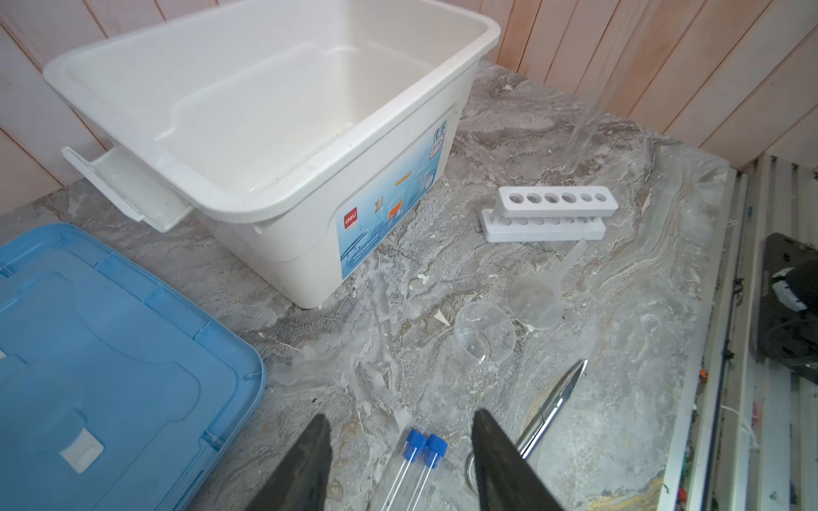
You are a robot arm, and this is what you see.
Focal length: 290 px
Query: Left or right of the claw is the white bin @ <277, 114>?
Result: left
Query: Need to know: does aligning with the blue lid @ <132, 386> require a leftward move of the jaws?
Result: yes
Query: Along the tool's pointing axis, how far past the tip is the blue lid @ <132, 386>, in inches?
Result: 4.8 in
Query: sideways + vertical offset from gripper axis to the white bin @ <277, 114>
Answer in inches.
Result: left by 6.0 in, up by 3.3 in
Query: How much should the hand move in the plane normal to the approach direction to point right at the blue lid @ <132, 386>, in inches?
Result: left by 9.2 in, down by 4.5 in
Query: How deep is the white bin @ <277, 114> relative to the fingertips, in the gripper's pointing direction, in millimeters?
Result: 344 mm
